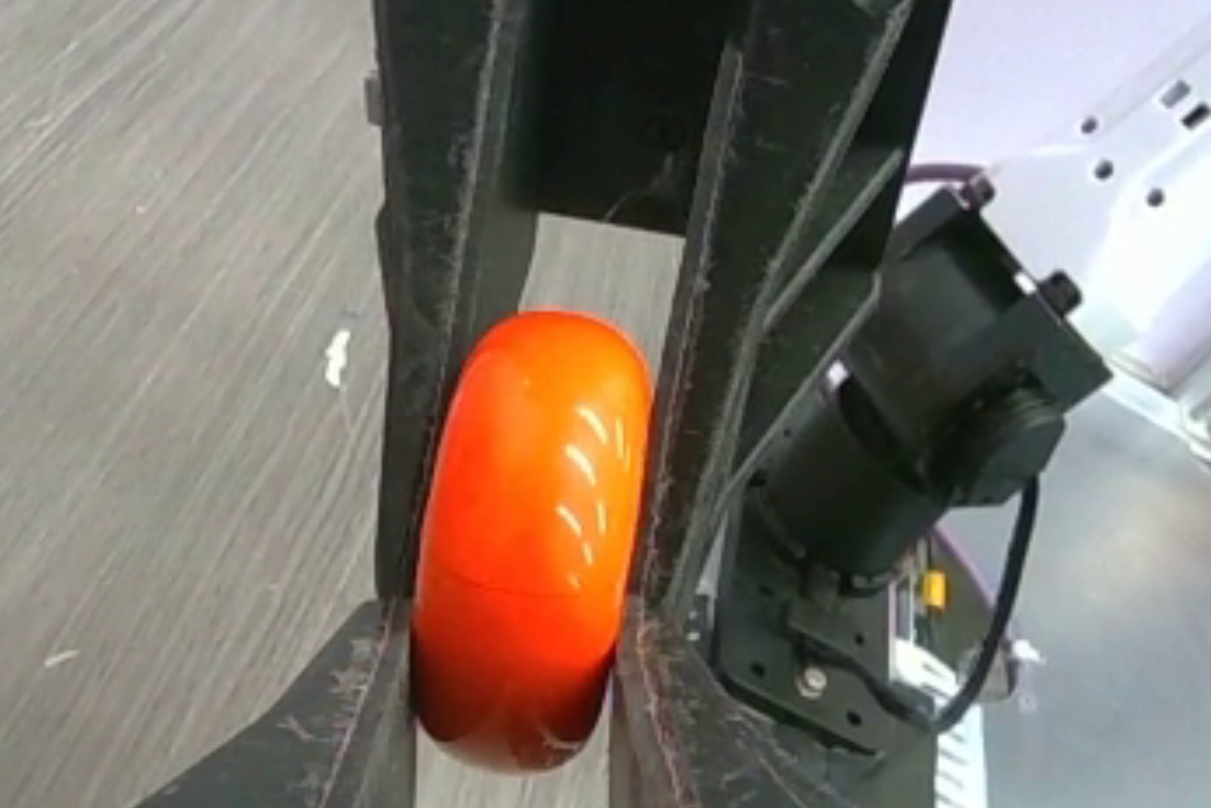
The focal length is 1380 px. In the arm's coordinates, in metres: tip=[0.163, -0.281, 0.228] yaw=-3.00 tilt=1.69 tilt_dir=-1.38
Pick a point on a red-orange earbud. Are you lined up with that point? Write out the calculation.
Red-orange earbud: at (537, 473)
Where the gripper would land, going straight down: (498, 632)
Offset right in the image ≈ -0.008 m (as if seen from straight overhead; perspective puts the point's pixel right of the landing spot)
Offset up in the image ≈ -0.006 m (as if seen from straight overhead; perspective puts the point's pixel above the landing spot)
Image right, in the arm's axes = (cos(yaw), sin(yaw)) = (cos(-3.00), sin(-3.00)) = (-0.990, -0.141)
Image up, in the arm's axes = (-sin(yaw), cos(yaw)) = (0.141, -0.990)
Move = offset right × image right + offset up × image up = -0.008 × (-0.990, -0.141) + (-0.006) × (0.141, -0.990) = (0.007, 0.007) m
New position = tip + move = (0.163, -0.281) + (0.007, 0.007) = (0.170, -0.274) m
Length of the move = √(0.007² + 0.007²) = 0.010 m
Lined up (within 0.02 m)? 0.010 < 0.02, so yes
